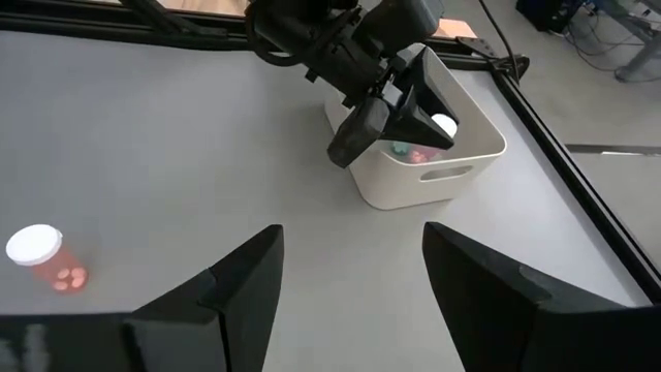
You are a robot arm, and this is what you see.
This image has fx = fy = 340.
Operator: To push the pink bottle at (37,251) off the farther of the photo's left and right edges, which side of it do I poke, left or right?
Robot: left
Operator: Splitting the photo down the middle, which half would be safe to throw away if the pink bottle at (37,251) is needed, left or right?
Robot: right
